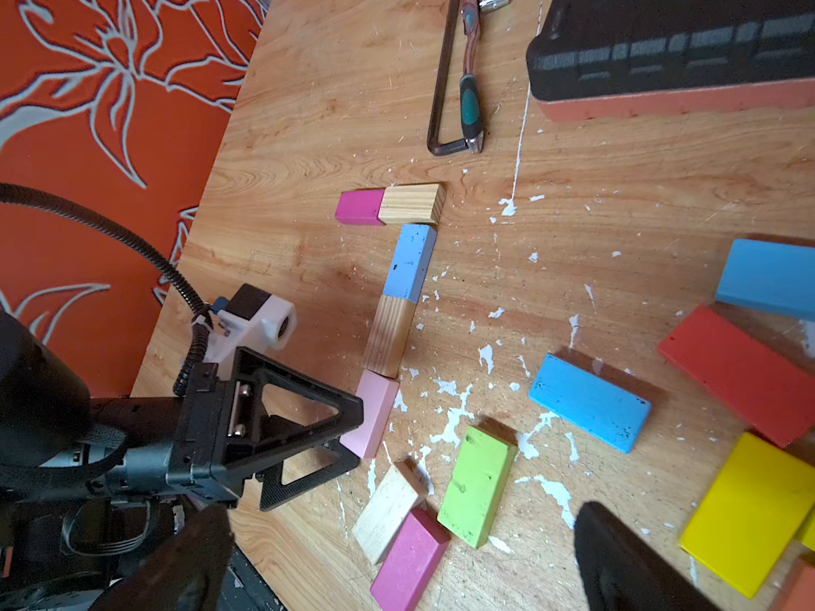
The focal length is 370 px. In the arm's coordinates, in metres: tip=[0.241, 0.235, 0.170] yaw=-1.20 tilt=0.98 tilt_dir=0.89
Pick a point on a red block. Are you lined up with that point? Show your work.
Red block: pixel (751, 378)
Spot straight below the gripper: (565, 487)
Offset right in the picture ≈ 0.092 m
Offset up in the picture ≈ 0.048 m
Picture right, in the arm's axes = (cos(yaw), sin(yaw)) = (cos(-1.20), sin(-1.20)) = (0.362, -0.932)
Picture up, in the arm's axes = (-sin(yaw), cos(yaw)) = (0.932, 0.362)
Move = offset right · picture right + offset up · picture up = 0.092 · (0.362, -0.932) + 0.048 · (0.932, 0.362) = (0.078, -0.068) m
New position = tip + move = (0.241, 0.235) + (0.078, -0.068) = (0.319, 0.167) m
Length of the move = √(0.078² + (-0.068)²) = 0.103 m
Lined up (within 0.02 m)? 0.103 ≥ 0.02, so no
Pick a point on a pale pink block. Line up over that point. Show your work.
Pale pink block: pixel (377, 389)
Spot straight below the gripper: (565, 487)
Offset right in the picture ≈ -0.131 m
Offset up in the picture ≈ 0.061 m
Picture right, in the arm's axes = (cos(yaw), sin(yaw)) = (cos(-1.20), sin(-1.20)) = (0.362, -0.932)
Picture up, in the arm's axes = (-sin(yaw), cos(yaw)) = (0.932, 0.362)
Move = offset right · picture right + offset up · picture up = -0.131 · (0.362, -0.932) + 0.061 · (0.932, 0.362) = (0.009, 0.144) m
New position = tip + move = (0.241, 0.235) + (0.009, 0.144) = (0.250, 0.379) m
Length of the move = √(0.009² + 0.144²) = 0.144 m
Lined up already (within 0.02 m)? 0.144 ≥ 0.02, so no
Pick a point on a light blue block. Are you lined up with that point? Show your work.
Light blue block: pixel (413, 251)
Spot straight below the gripper: (565, 487)
Offset right in the picture ≈ -0.094 m
Offset up in the picture ≈ 0.165 m
Picture right, in the arm's axes = (cos(yaw), sin(yaw)) = (cos(-1.20), sin(-1.20)) = (0.362, -0.932)
Picture up, in the arm's axes = (-sin(yaw), cos(yaw)) = (0.932, 0.362)
Move = offset right · picture right + offset up · picture up = -0.094 · (0.362, -0.932) + 0.165 · (0.932, 0.362) = (0.120, 0.147) m
New position = tip + move = (0.241, 0.235) + (0.120, 0.147) = (0.361, 0.382) m
Length of the move = √(0.120² + 0.147²) = 0.190 m
Lined up (within 0.02 m)? 0.190 ≥ 0.02, so no
